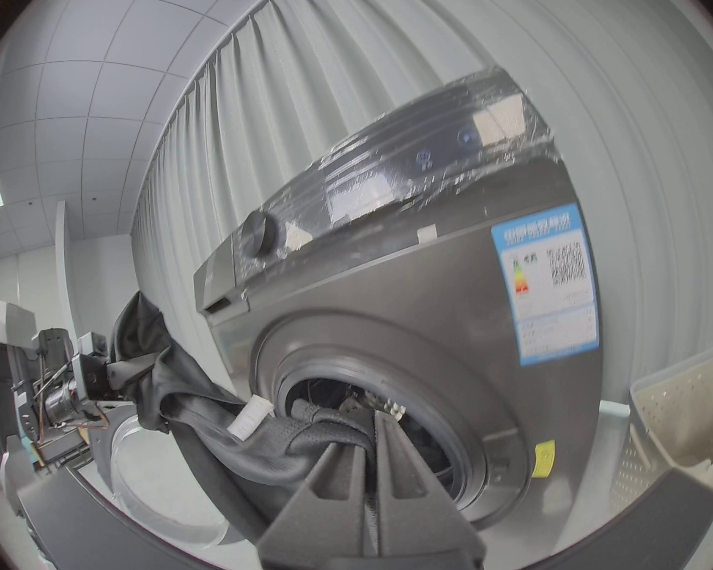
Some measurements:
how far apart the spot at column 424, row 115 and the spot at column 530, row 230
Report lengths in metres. approx 0.12 metres
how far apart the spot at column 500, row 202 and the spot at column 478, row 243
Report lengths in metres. approx 0.03 metres
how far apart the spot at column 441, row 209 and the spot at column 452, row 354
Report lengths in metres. approx 0.12 metres
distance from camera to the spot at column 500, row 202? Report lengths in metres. Depth: 0.13 metres.
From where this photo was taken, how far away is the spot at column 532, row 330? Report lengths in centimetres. The spot at column 532, row 330 sits about 14 centimetres away.
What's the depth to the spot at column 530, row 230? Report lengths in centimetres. The camera is 13 centimetres from the spot at column 530, row 230.
